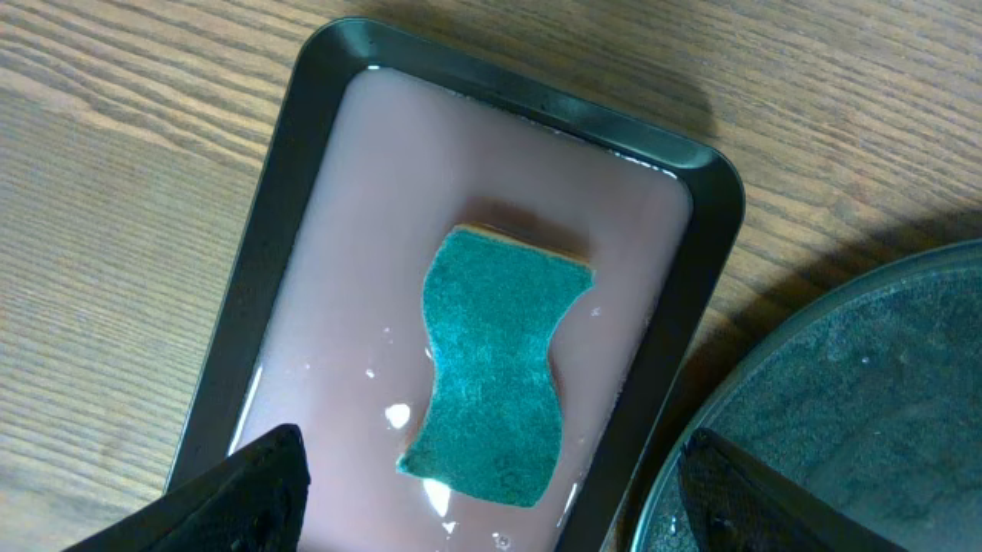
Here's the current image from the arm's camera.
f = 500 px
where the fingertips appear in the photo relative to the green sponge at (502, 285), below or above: Below.
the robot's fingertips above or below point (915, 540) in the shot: Above.
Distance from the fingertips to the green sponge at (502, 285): 12 cm.
